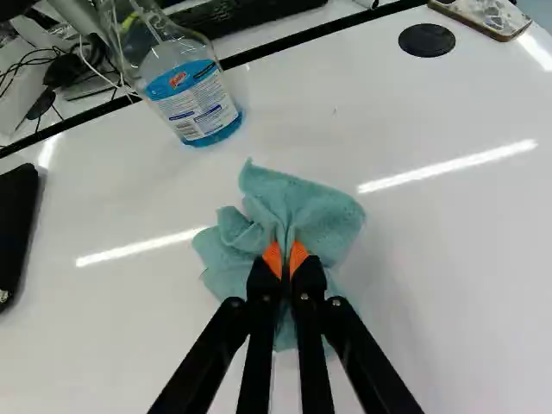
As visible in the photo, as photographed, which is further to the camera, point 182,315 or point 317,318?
point 182,315

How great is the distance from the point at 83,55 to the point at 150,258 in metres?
0.457

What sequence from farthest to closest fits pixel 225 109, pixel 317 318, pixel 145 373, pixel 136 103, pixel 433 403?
pixel 136 103 > pixel 225 109 > pixel 145 373 > pixel 433 403 > pixel 317 318

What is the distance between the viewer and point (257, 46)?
1.342 feet

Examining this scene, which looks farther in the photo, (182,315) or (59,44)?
(59,44)

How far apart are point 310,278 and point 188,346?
8.06 inches

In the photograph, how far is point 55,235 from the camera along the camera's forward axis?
33.3cm

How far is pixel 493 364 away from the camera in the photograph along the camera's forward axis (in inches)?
7.34

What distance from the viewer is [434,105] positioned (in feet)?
0.976

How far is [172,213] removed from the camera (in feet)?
1.011

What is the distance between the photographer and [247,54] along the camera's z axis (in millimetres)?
415

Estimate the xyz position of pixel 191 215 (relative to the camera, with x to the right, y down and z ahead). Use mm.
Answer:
(-135, 0, 302)

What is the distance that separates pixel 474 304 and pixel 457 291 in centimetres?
1.8

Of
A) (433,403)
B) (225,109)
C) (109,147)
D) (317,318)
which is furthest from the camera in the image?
(109,147)

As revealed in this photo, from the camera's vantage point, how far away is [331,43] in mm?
380

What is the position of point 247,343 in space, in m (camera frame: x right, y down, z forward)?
(-0.040, 0.141, 0.224)

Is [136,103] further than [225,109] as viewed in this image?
Yes

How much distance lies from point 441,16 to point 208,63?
1.414 feet

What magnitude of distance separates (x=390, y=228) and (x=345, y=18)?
42.6cm

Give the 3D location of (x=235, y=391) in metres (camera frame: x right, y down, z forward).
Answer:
(-0.050, 0.185, 0.213)

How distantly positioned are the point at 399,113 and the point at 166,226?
1.263 feet

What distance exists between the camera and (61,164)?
0.391 metres

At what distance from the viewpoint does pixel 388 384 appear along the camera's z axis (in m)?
0.082
